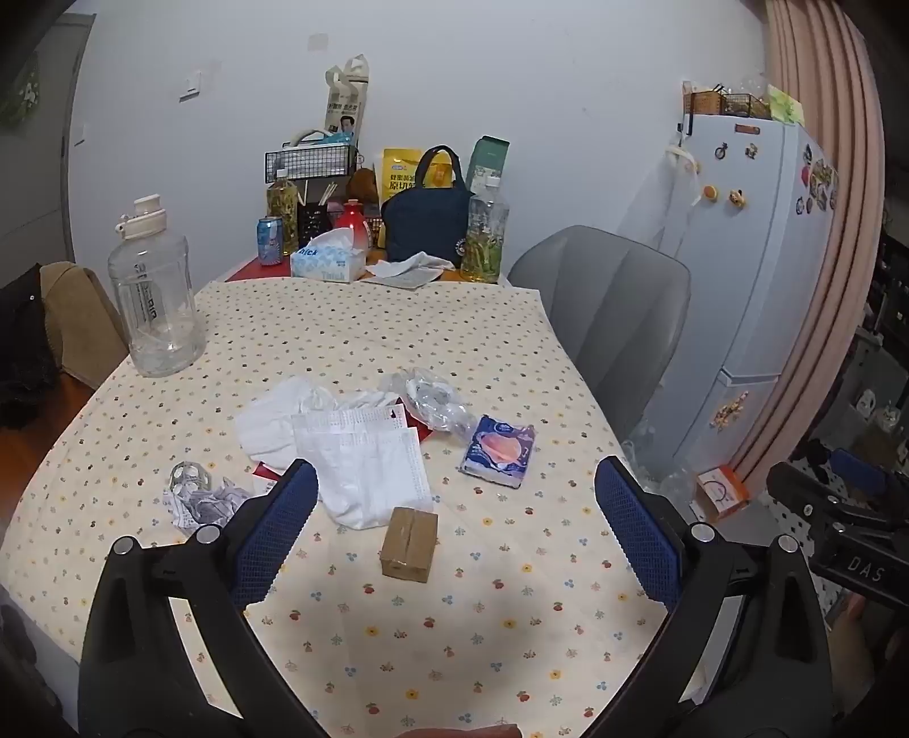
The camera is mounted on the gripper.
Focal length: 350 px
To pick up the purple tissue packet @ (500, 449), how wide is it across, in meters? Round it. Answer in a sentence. The estimated width of the purple tissue packet @ (500, 449) is 0.05 meters.
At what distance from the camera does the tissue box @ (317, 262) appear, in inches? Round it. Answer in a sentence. The tissue box @ (317, 262) has a depth from the camera of 25 inches.
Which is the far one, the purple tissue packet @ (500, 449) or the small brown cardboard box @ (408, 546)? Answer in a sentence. Of the purple tissue packet @ (500, 449) and the small brown cardboard box @ (408, 546), the one farther from the camera is the purple tissue packet.
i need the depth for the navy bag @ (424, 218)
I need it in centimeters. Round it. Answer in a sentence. From the lens, the navy bag @ (424, 218) is about 74 centimeters away.
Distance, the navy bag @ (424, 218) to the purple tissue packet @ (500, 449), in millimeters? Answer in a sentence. The segment joining the navy bag @ (424, 218) and the purple tissue packet @ (500, 449) has a length of 601 millimeters.
